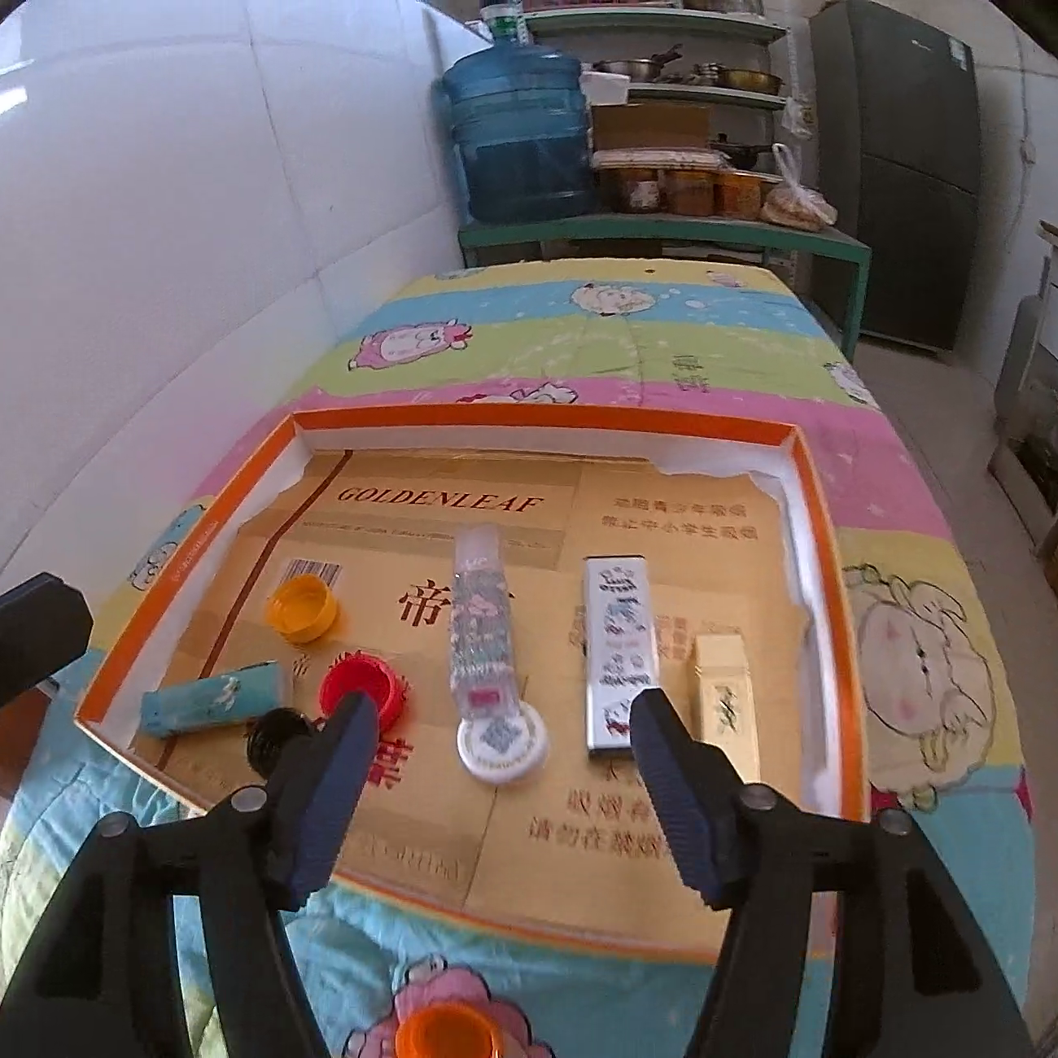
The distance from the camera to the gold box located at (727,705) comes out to 146 mm.
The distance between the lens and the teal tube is 181 mm.
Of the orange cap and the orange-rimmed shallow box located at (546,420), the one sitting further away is the orange-rimmed shallow box.
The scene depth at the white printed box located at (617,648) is 171 mm.
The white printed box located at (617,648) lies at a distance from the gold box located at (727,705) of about 44 mm.
